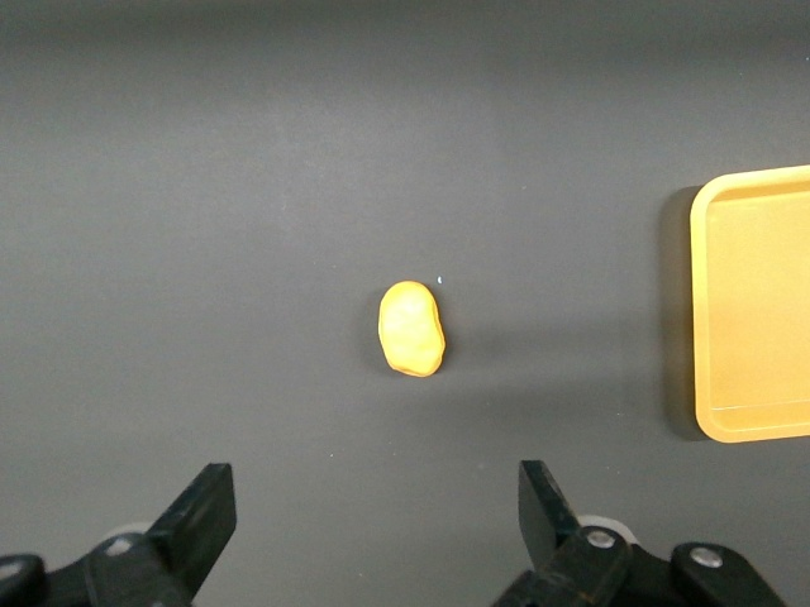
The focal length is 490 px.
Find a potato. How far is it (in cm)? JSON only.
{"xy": [411, 329], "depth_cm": 44.9}
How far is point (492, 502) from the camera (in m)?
0.52
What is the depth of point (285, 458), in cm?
52.1
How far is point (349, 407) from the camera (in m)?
0.51
